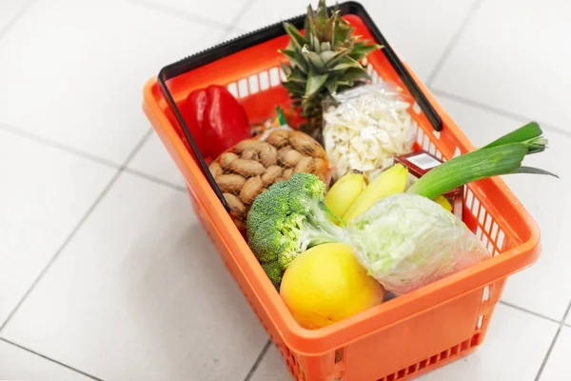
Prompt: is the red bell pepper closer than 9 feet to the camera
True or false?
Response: True

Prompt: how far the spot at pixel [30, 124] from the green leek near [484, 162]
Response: About 2.8 feet

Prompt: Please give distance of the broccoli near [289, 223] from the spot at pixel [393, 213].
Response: About 0.5 feet

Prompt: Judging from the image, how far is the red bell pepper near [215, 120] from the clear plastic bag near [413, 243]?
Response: About 1.4 feet

